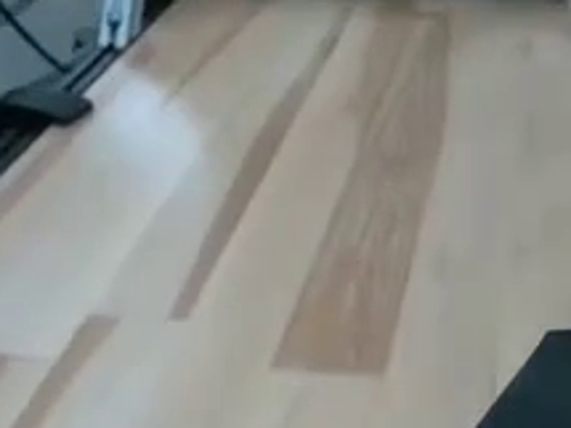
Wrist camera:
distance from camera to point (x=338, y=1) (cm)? I'd say 65.4 cm.
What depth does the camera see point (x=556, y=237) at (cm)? It's roughly 38.7 cm from the lens.
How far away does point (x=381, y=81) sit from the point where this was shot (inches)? 21.3 in.
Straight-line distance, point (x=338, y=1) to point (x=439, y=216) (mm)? ~292 mm
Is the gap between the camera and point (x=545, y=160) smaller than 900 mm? yep
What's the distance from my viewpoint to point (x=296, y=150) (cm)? The camera is 48.2 cm from point (x=296, y=150).
